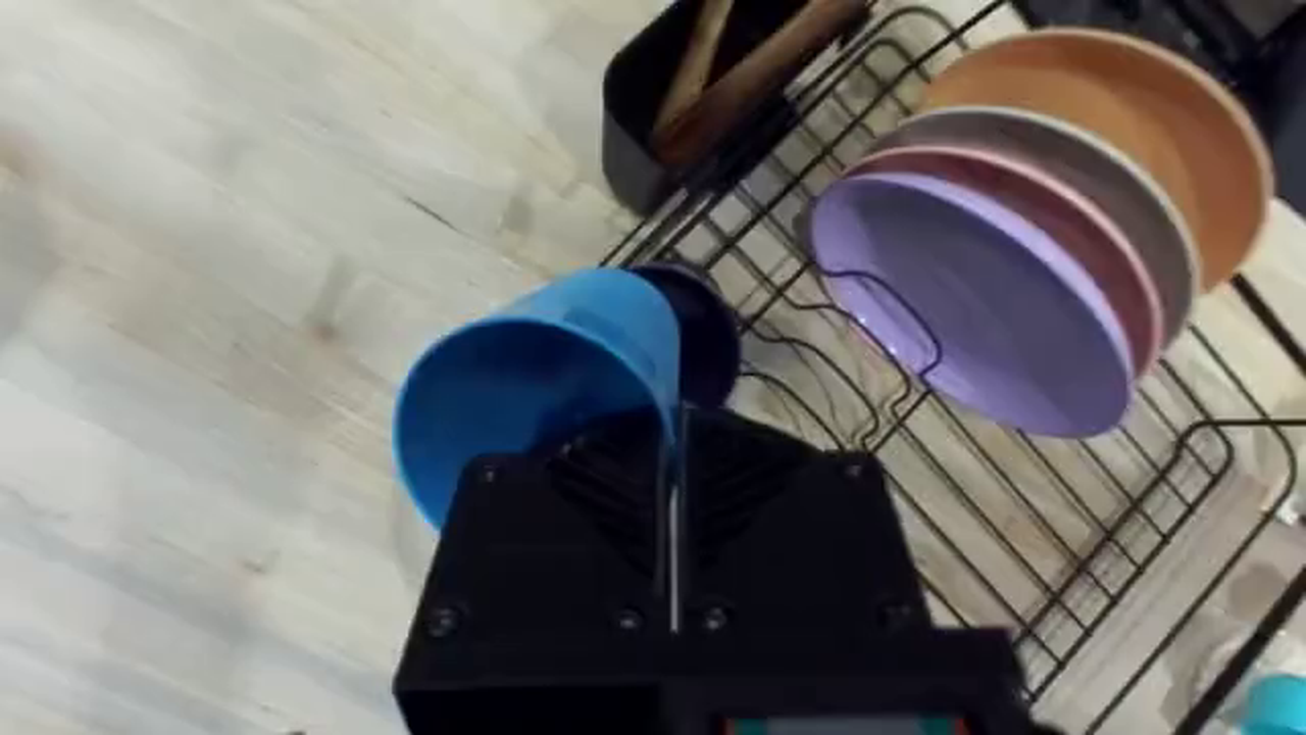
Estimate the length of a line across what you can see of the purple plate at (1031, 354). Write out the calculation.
Real size ≈ 18.4 cm
Opposite edges: (820, 197), (1127, 402)
Size in the image = sqrt((1127 - 820)^2 + (402 - 197)^2) = 369 px
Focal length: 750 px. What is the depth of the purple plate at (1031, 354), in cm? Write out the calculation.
Distance = focal length * real size / size in the image = 750 * 18.4 / 369 = 37.4 cm
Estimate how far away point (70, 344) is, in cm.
38.6
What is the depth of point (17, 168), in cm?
38.3
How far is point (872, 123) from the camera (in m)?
0.494
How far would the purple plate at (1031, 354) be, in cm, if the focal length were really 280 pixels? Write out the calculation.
Distance = focal length * real size / size in the image = 280 * 18.4 / 369 = 14.0 cm
